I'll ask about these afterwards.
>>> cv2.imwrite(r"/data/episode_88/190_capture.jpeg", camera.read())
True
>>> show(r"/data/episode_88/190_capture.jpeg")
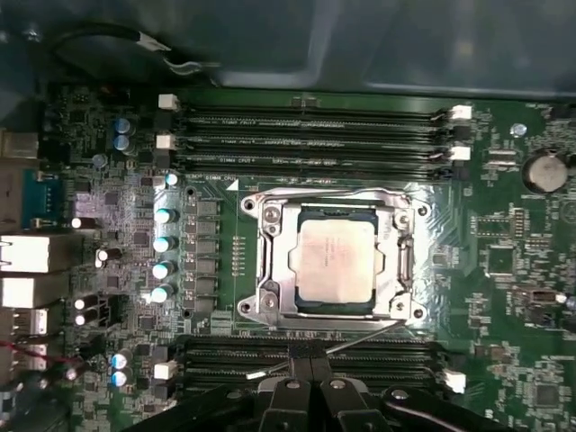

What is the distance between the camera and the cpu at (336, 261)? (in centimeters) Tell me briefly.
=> 18.6 centimeters from the camera.
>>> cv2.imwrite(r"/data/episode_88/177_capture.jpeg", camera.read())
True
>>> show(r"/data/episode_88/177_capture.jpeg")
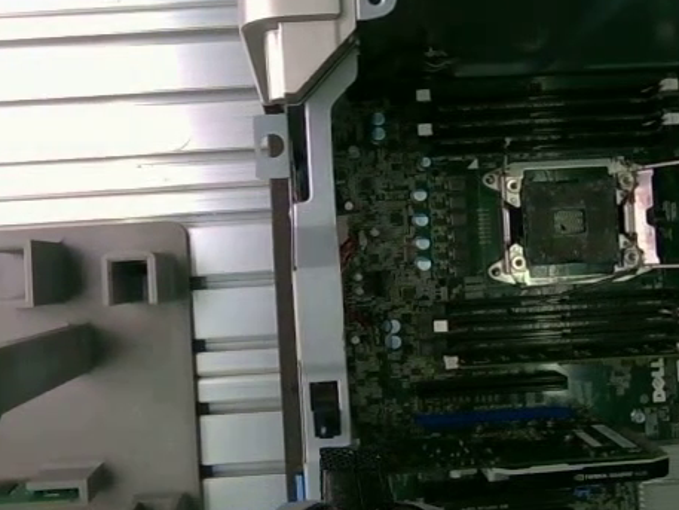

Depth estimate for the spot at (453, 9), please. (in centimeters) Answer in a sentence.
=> I'd estimate 24.1 centimeters.
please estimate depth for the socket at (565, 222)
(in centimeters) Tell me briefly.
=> Estimated at 36.1 centimeters.
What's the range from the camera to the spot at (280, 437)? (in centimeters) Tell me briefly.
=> 37.3 centimeters.
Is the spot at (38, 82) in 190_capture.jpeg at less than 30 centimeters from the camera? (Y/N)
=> Y
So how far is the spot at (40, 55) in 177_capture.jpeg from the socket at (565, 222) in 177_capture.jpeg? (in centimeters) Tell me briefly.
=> ~34.6 centimeters
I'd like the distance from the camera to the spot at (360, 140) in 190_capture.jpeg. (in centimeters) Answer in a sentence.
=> That's 19.2 centimeters.
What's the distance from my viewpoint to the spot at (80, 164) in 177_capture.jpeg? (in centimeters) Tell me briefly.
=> Roughly 36.8 centimeters.
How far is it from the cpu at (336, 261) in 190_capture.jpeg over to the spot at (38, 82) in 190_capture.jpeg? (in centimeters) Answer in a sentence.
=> My estimate is 15.9 centimeters.
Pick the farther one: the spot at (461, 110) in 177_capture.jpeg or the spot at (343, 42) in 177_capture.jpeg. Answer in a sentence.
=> I think the spot at (461, 110) in 177_capture.jpeg.
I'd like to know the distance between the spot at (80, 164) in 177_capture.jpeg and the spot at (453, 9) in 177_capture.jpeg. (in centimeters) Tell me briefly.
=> Best guess: 25.1 centimeters.
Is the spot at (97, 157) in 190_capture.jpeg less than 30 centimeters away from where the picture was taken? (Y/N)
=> Y
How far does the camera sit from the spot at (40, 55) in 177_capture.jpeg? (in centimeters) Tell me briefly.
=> 36.7 centimeters, roughly.
